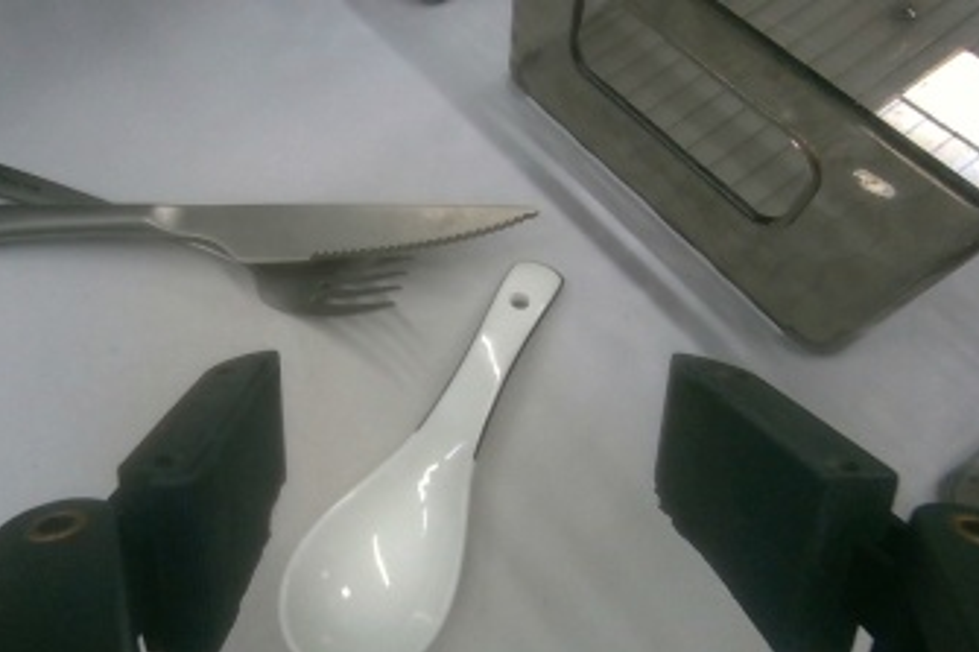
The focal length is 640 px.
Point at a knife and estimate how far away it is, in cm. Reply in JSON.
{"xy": [244, 232], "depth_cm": 20.8}
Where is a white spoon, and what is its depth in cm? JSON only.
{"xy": [369, 583], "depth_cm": 16.3}
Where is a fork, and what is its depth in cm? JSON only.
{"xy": [343, 285], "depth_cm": 21.1}
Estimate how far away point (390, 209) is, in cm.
20.2
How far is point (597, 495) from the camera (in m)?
0.18
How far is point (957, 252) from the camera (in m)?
0.13
